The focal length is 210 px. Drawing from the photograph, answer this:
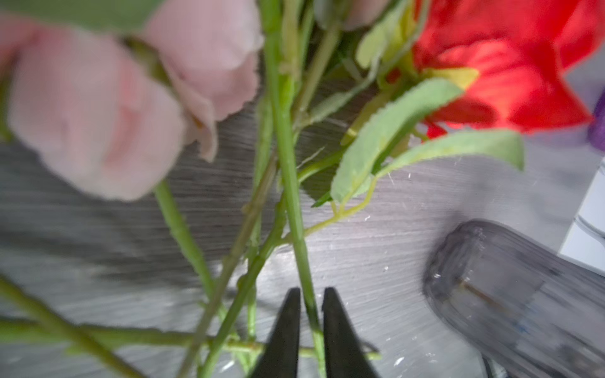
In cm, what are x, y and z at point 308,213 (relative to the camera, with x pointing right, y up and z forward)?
(-0.1, -1.7, 11.8)

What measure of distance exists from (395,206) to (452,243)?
0.288ft

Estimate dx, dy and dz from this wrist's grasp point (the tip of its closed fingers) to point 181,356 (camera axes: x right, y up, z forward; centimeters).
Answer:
(-6.3, -3.0, 1.0)

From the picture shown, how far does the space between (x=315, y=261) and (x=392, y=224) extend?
0.215ft

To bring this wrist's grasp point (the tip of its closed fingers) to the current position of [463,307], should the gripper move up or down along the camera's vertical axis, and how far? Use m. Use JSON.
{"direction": "down", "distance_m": 0.049}

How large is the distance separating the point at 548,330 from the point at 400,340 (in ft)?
0.37

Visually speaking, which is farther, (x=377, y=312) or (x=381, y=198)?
(x=377, y=312)

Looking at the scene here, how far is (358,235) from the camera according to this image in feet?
0.47

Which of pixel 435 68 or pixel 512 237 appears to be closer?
pixel 435 68

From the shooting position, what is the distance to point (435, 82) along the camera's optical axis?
2.53 inches

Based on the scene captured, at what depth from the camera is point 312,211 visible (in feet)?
0.39

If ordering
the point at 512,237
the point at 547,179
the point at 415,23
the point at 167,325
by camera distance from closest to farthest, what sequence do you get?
the point at 415,23 < the point at 167,325 < the point at 512,237 < the point at 547,179

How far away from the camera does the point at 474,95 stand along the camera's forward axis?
0.07 metres

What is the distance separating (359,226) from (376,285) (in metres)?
0.06

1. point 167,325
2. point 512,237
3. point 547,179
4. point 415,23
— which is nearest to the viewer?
point 415,23

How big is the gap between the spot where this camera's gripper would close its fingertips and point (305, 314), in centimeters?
5.3

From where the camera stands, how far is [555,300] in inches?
5.72

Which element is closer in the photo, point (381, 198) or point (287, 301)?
point (287, 301)

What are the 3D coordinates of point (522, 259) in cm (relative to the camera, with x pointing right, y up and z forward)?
(16.5, -5.7, 16.4)

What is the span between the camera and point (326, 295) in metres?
0.09

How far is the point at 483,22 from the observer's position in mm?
68

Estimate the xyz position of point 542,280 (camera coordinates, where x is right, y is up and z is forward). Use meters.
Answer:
(0.169, -0.068, 0.153)

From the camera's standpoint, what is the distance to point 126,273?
83 mm

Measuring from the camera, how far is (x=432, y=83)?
6.4 cm

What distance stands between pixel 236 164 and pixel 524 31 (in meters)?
0.11

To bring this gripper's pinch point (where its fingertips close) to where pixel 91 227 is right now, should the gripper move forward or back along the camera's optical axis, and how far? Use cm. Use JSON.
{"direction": "back", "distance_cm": 2.0}

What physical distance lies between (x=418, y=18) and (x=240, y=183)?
0.09 metres
